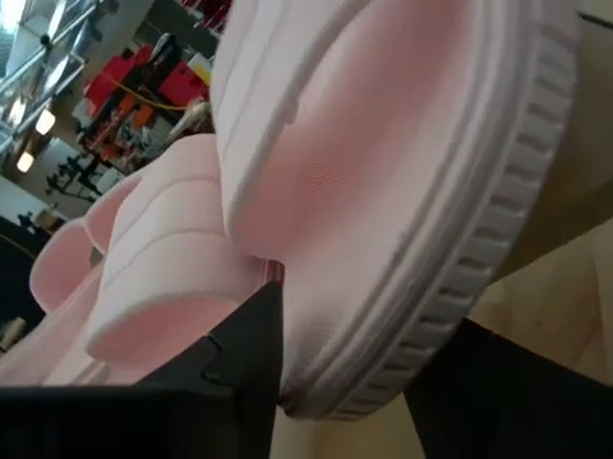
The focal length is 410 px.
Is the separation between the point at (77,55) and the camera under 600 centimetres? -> Yes.
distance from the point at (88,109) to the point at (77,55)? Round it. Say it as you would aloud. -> Two hundred nine centimetres.
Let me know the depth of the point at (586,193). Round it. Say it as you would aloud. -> Ten centimetres.
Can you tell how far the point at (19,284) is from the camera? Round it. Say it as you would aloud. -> Four hundred twelve centimetres.
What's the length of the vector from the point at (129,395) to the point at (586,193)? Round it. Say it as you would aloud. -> Ten centimetres.
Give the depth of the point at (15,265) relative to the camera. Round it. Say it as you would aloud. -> Four hundred twenty-one centimetres.
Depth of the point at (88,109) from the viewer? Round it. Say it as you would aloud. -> Three hundred eleven centimetres.
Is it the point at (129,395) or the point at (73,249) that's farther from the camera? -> The point at (73,249).
